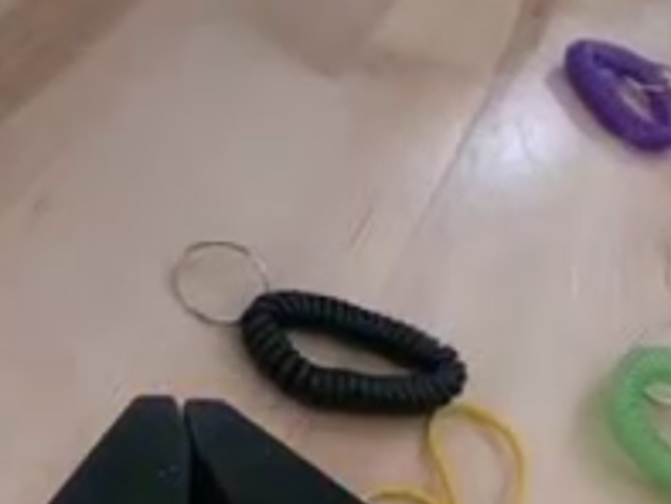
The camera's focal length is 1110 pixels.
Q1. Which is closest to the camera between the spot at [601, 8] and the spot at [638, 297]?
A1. the spot at [638, 297]

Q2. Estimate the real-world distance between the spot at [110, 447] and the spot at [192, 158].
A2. roughly 23.3 cm

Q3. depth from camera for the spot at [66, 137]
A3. roughly 29.9 cm

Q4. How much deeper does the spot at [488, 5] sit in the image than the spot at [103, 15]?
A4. roughly 12.1 cm

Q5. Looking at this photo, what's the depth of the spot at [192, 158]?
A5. roughly 31.8 cm

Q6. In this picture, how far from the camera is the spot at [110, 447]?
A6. roughly 9.0 cm

